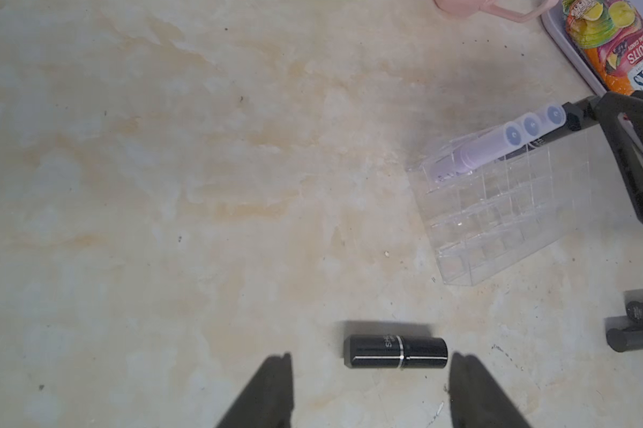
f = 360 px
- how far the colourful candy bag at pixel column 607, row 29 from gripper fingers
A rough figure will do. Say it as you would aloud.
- Four hundred forty-one millimetres
